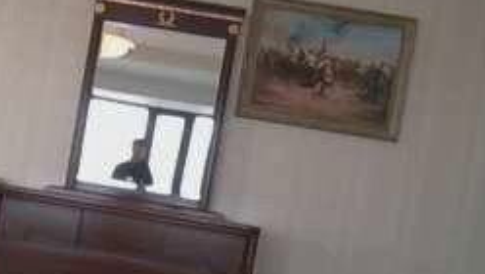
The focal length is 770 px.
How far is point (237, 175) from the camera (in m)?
3.70
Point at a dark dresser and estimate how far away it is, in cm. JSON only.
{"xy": [141, 267], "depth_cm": 322.8}
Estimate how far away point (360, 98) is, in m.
3.68
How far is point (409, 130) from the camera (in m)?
3.69
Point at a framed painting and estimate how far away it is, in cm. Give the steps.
Pixel: (323, 65)
Opposite edges: (244, 54), (406, 80)
Size in pixels = √((406 − 244)² + (80 − 54)²) = 164 px
Physical size ≈ 78.5 cm
Depth = focal length × physical size ÷ size in pixels = 770 × 78.5 ÷ 164 = 368.6 cm
